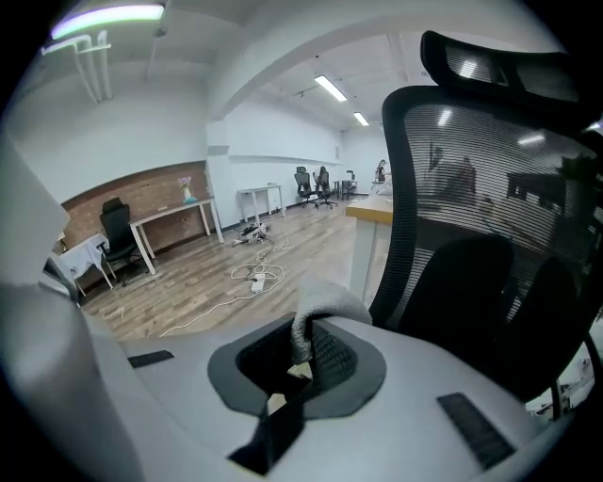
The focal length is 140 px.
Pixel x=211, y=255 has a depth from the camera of 174 centimeters.
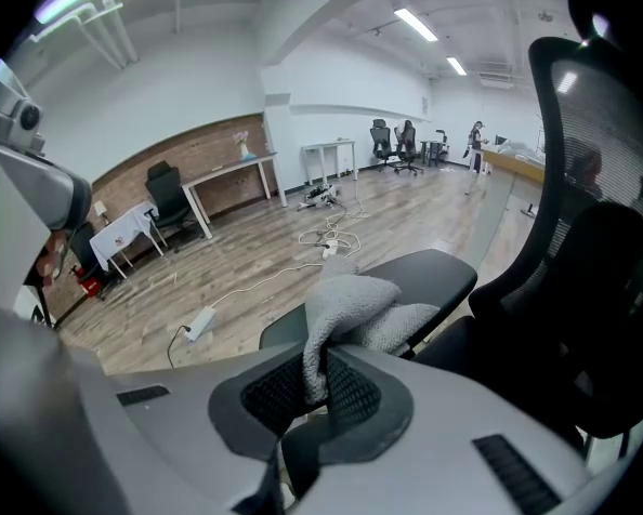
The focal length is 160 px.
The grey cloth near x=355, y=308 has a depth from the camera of 11 centimeters.
